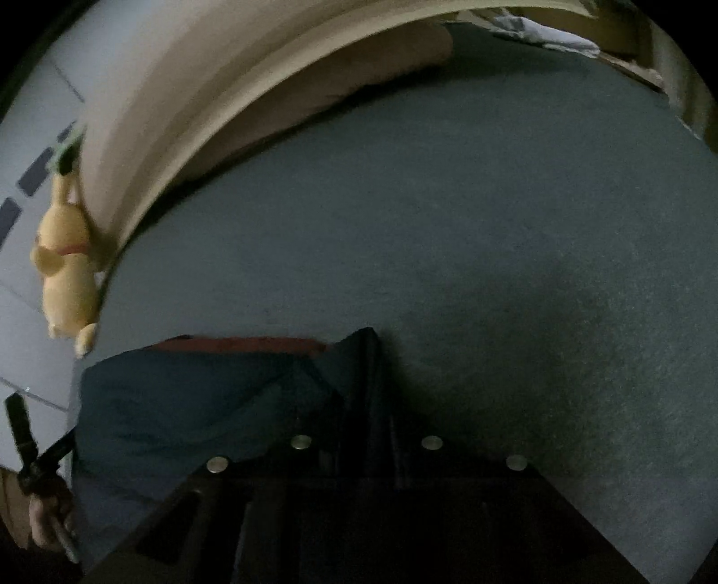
Query: Which object lies further away from the lens, the point at (338, 273) or the point at (483, 225)? Reply in plain English.
Result: In this photo, of the point at (338, 273) and the point at (483, 225), the more distant one is the point at (338, 273).
Query: So how far away from us is the point at (371, 358) in this picture in cm? Reply in plain English.
Result: From the lens, the point at (371, 358) is about 13 cm away.
Query: Next: depth of the point at (212, 197) minus depth of the point at (421, 275). [cm] Reply in plain English.
Result: Along the optical axis, the point at (212, 197) is offset behind the point at (421, 275) by 19 cm.
Query: Quick one: depth of the point at (560, 233) in cm? Reply in plain English.
Result: In this image, the depth of the point at (560, 233) is roughly 12 cm.
